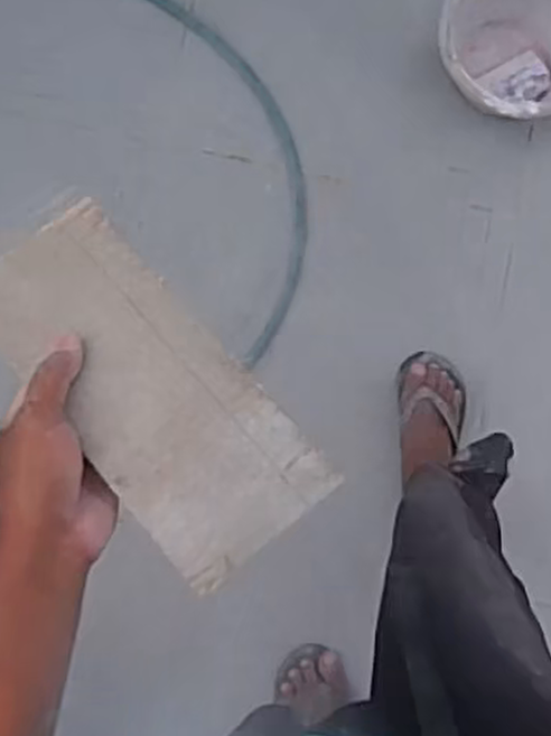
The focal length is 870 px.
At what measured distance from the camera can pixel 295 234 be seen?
1.35m

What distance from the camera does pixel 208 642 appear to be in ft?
4.16

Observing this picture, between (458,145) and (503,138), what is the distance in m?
0.07

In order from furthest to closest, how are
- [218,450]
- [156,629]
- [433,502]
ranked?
[156,629], [433,502], [218,450]

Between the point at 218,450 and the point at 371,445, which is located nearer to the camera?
the point at 218,450

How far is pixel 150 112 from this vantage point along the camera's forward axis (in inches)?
53.86

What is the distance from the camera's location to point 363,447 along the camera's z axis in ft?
4.32

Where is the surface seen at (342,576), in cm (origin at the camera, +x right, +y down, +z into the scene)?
(9.9, 30.4, 129.3)

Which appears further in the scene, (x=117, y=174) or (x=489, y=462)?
(x=117, y=174)

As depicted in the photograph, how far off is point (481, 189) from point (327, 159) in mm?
250

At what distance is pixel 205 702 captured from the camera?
125.2 cm

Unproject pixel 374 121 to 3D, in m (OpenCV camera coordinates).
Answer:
(0.156, -0.389, 1.341)

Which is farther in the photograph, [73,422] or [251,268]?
[251,268]

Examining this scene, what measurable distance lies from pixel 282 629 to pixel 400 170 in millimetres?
709

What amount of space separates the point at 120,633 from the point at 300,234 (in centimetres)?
63.7

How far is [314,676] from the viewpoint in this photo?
48.54 inches

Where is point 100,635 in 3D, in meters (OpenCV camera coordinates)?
(-0.238, 0.364, 1.227)

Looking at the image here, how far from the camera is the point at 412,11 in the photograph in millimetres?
1286

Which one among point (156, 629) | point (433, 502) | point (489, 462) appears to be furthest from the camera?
point (156, 629)

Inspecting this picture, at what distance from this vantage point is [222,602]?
1.27 metres

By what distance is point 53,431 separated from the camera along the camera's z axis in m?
0.46

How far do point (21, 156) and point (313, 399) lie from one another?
1.973ft

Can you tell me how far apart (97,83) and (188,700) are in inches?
36.68
